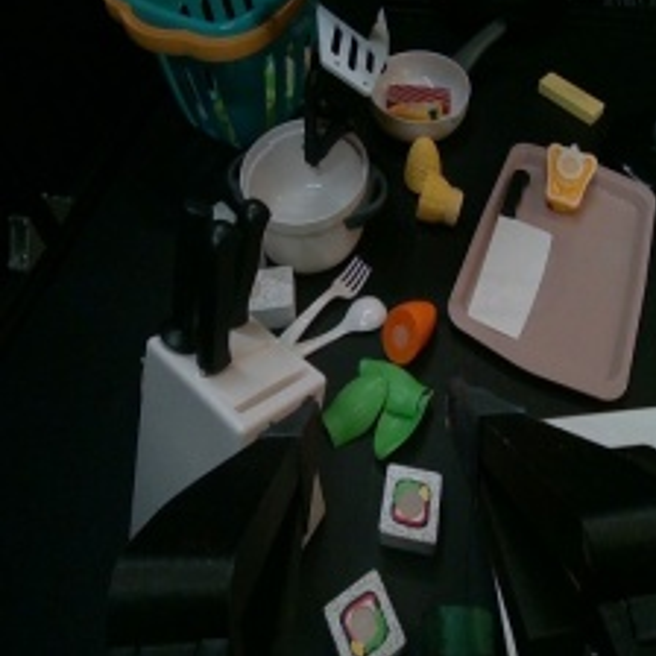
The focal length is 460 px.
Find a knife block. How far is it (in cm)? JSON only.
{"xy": [194, 429], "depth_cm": 23.8}
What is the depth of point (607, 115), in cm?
55.5
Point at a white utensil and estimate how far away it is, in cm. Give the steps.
Position in the image: (505, 267)
Opposite edges: (491, 245), (546, 263)
Apparent size = √((546 − 491)² + (263 − 245)²) = 58 px
Physical size ≈ 5.6 cm
Distance from the camera = focal length × physical size / apparent size = 460 × 5.6 / 58 = 44.4 cm
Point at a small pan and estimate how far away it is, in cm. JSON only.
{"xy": [426, 92], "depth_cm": 57.4}
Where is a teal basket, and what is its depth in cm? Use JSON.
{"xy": [218, 33], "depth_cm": 41.0}
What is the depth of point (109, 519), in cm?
35.2
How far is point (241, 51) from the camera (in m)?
0.418
